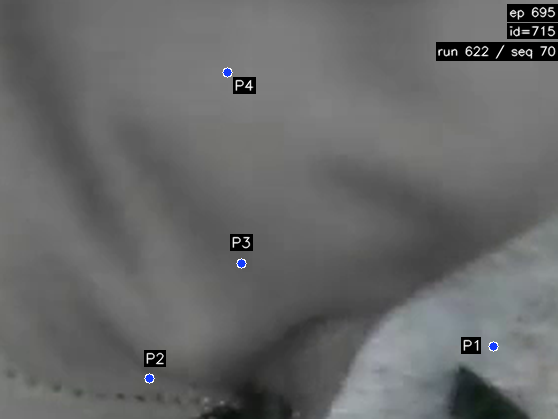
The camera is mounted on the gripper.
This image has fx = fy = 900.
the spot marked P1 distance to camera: 4.2 inches
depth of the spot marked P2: 4.9 inches
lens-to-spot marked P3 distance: 4.5 inches
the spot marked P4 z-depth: 4.2 inches
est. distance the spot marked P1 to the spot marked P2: 1.9 inches
